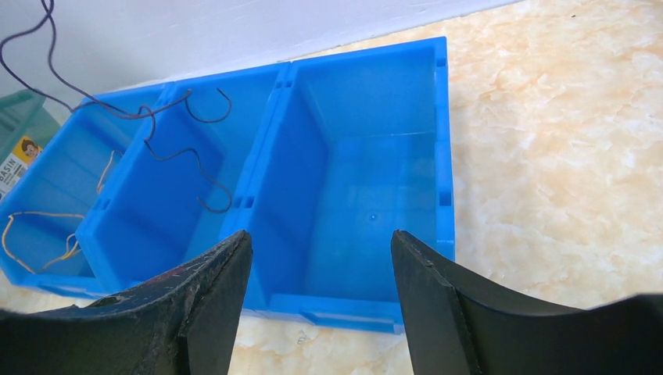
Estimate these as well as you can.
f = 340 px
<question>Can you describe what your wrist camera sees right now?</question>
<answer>Several blue plastic bins stand side by side on a beige, mottled surface, against a pale wall or panel. Thin, dark, wire-like strands hang over the bins on the left, and some tan strands lie in the leftmost one. Two dark gripper fingers reach in from the bottom of the view.</answer>
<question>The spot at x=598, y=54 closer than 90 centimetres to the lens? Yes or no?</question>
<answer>yes</answer>
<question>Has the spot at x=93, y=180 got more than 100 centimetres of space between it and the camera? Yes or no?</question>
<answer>no</answer>
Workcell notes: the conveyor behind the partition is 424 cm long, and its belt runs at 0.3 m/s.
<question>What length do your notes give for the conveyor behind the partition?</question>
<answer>424 cm</answer>
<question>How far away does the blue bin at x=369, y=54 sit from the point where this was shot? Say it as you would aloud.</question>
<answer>thirty-two centimetres</answer>
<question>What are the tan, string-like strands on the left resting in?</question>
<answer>They are in the leftmost blue bin.</answer>
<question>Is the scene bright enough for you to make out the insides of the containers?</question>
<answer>Yes, the lighting is bright and even enough to see inside them clearly.</answer>
